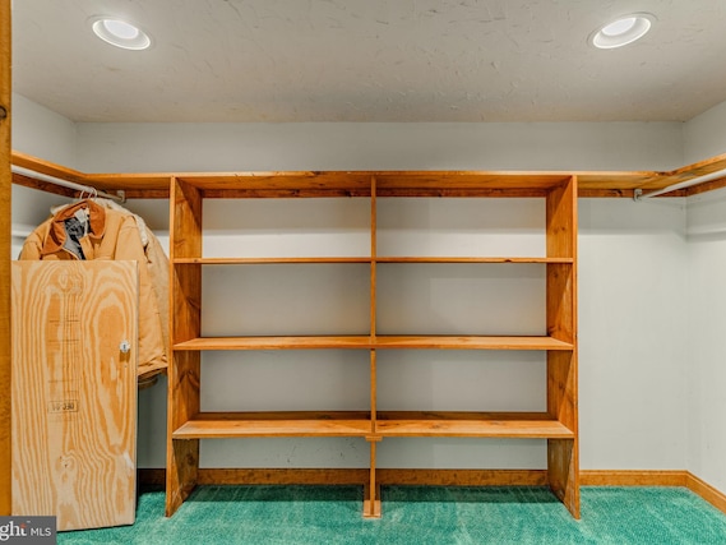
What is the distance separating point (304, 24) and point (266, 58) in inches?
12.5

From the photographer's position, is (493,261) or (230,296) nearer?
(493,261)

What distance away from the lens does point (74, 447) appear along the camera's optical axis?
7.01ft

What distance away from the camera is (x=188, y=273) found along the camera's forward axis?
2.46 m

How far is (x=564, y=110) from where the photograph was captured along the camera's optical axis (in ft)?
7.72

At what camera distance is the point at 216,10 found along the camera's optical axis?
1539 mm

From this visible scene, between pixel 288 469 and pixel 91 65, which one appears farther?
pixel 288 469

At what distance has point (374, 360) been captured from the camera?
2.25 meters

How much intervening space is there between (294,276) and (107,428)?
4.09 feet

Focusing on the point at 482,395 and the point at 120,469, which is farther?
the point at 482,395

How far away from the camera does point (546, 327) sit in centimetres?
252

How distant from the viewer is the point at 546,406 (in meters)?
2.52

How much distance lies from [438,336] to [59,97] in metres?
2.51

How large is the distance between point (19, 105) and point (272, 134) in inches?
51.5

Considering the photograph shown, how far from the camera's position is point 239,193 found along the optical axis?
2.60 metres

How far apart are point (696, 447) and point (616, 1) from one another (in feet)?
8.22

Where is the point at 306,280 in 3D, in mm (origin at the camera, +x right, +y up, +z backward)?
(-349, -48, -2597)

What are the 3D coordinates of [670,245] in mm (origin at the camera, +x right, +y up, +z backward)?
(1906, 166, -2494)

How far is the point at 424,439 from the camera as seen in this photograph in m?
2.56

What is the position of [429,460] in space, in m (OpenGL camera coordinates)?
(0.42, -1.17, -2.56)

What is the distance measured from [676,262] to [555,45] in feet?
5.38
